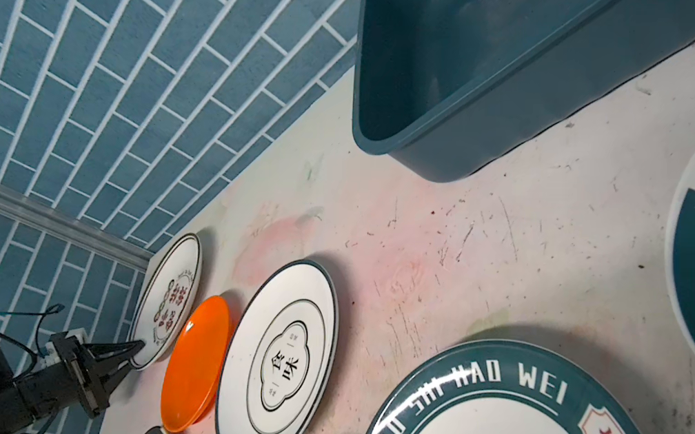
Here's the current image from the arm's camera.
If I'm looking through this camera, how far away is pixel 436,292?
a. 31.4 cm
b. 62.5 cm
a

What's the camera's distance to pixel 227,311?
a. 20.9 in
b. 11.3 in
a

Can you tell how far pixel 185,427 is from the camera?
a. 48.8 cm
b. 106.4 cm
a

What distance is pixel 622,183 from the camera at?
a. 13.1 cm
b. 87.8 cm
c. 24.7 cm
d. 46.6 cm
c

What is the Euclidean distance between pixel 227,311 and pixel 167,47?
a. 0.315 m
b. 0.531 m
a

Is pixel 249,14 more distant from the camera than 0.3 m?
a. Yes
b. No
a

